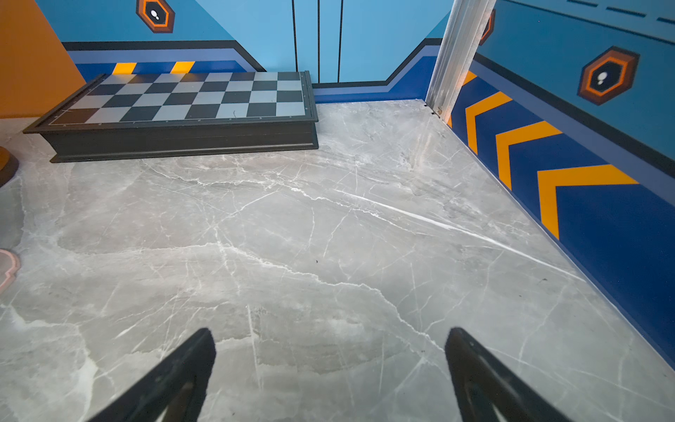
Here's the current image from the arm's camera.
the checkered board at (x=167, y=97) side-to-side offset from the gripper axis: Left by 8.6 in.
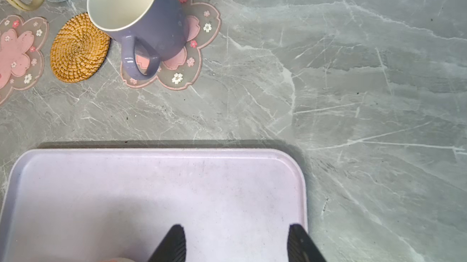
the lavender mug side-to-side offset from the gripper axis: Left by 5.2 in.
